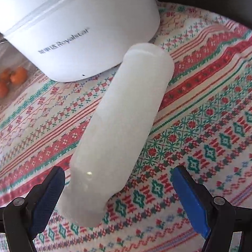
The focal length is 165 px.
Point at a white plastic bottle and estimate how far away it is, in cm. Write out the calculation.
Pixel: (118, 128)
Edge pixels: (89, 122), (142, 148)
Size in pixels = sqrt((142 - 89)**2 + (148 - 122)**2) = 59 px
Physical size ~ 4.7 cm
Depth = focal length * physical size / size in pixels = 165 * 4.7 / 59 = 13.1 cm
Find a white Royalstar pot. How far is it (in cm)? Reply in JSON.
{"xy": [75, 16], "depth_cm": 12.4}
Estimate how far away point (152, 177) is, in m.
0.132
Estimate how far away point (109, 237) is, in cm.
12.0
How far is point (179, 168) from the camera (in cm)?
10.7
